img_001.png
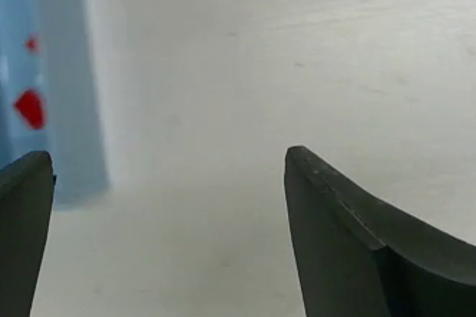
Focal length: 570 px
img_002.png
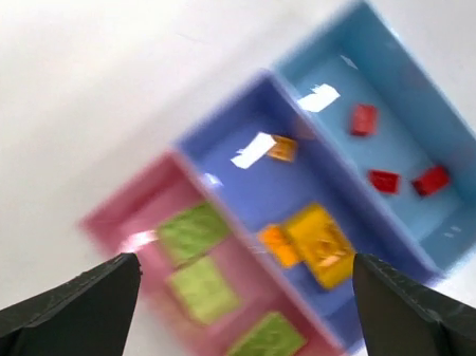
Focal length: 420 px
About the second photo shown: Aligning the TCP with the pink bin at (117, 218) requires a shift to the left.
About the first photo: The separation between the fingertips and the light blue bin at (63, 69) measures 0.217 m.
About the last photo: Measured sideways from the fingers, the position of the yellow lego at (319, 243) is 0.051 m to the right.
